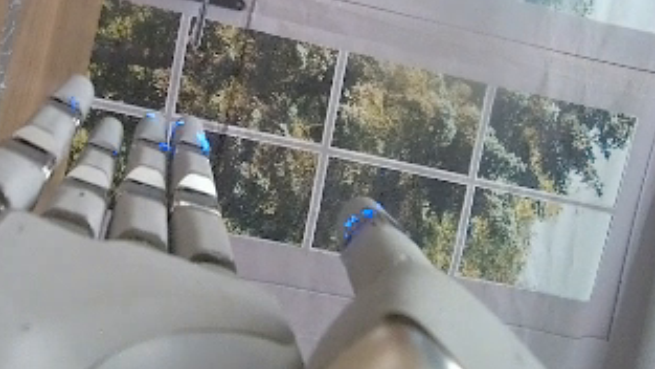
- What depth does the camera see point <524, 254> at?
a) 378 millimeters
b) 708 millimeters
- b) 708 millimeters
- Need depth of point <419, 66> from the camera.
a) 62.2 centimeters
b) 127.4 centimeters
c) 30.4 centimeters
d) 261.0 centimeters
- a) 62.2 centimeters
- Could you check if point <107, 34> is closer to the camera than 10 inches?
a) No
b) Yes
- a) No
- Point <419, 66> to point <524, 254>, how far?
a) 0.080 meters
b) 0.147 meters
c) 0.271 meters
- c) 0.271 meters
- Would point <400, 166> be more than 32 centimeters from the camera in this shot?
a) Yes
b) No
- a) Yes
